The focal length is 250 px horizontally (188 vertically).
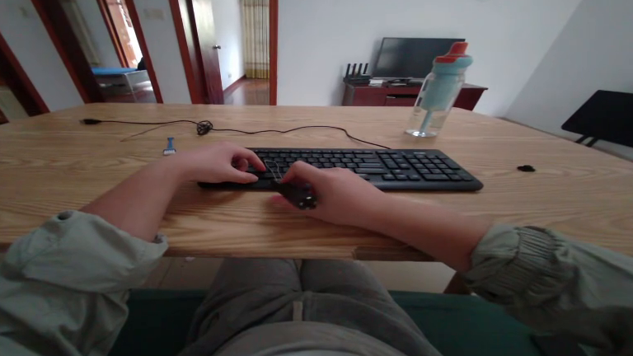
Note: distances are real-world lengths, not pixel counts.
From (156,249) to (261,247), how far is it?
0.105 meters

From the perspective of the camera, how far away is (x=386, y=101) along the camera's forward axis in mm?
2444

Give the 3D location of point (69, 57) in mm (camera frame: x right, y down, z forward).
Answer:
(-2303, -1494, 2012)

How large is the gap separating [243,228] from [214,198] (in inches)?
3.36

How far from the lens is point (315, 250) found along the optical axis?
0.917 ft

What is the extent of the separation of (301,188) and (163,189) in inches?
5.94

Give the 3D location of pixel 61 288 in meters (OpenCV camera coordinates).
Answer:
(-0.198, 0.114, 0.171)

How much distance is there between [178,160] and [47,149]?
39.6 cm

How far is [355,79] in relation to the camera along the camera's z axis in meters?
2.401

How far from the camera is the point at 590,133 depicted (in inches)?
89.55

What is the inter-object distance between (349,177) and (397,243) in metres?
0.103

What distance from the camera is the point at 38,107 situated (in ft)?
6.157

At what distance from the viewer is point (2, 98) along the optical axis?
1879mm

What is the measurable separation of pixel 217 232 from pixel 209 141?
13.21 inches

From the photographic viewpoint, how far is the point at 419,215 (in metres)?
0.268

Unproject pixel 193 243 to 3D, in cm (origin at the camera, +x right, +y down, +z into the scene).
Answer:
(-13.7, 9.7, 26.8)

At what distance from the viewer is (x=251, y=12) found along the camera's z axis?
4.562 metres

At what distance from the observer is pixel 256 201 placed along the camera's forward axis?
0.342 metres
